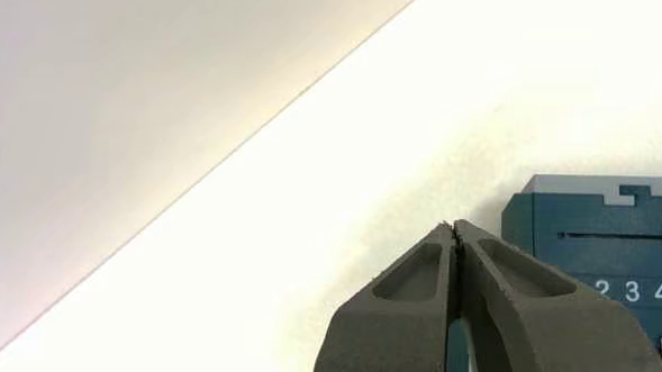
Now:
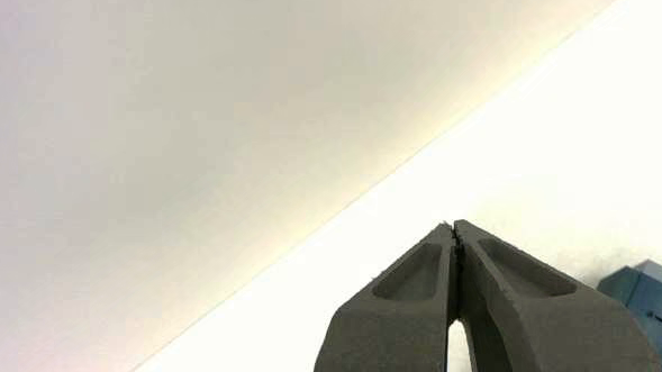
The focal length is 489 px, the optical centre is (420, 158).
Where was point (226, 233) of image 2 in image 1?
[41, 200]
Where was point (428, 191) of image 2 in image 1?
[319, 132]
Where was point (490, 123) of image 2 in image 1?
[390, 46]
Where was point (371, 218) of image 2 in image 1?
[252, 168]
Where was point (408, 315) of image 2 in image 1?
on the gripper
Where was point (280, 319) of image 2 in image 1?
[149, 295]
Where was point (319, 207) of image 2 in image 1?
[180, 159]
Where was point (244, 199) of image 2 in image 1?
[50, 156]
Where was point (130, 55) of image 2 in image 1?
out of view
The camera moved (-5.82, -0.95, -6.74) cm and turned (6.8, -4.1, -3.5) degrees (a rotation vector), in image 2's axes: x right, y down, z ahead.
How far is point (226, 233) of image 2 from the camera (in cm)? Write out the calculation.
Same point in image 1: (41, 200)
Lens distortion: small
Corrected for the turn = (41, 200) rotated by (-6.8, 4.1, 3.5) degrees = (86, 234)
Disparity in x = 86 − 226 = -140 px
Pixels from centre = 86 − 420 = -334 px
Depth = (focal length × move right − pixels from centre × move ahead) ÷ disparity = (489 × (-5.82) − (-334) × (-6.74)) ÷ (-140) = (-2845.98 − 2251.16) ÷ (-140) = -5097.14 ÷ (-140) = 36.4 cm
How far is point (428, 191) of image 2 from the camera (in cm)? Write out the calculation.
Same point in image 1: (319, 132)
Lens distortion: small
Corrected for the turn = (319, 132) rotated by (-6.8, 4.1, 3.5) degrees = (355, 185)
Disparity in x = 355 − 428 = -73 px
Pixels from centre = 355 − 420 = -65 px
Depth = (focal length × move right − pixels from centre × move ahead) ÷ disparity = (489 × (-5.82) − (-65) × (-6.74)) ÷ (-73) = (-2845.98 − 438.1) ÷ (-73) = -3284.08 ÷ (-73) = 45.0 cm
